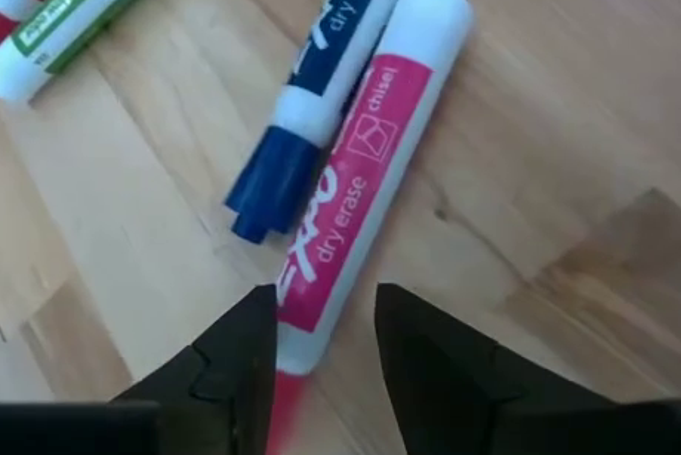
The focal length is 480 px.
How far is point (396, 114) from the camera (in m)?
0.105
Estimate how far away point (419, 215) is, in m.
0.116
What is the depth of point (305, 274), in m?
0.106
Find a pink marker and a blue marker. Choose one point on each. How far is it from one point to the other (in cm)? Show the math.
Pink marker: pixel (430, 20), depth ≈ 10.5 cm
Blue marker: pixel (276, 178), depth ≈ 11.5 cm
Gap in the image plane ≈ 4.8 cm
Depth gap = 11.5 − 10.5 = 1.0 cm
Distance = √(gap in the image plane² + depth gap²) = √(4.8² + 1.0²) = 4.9 cm
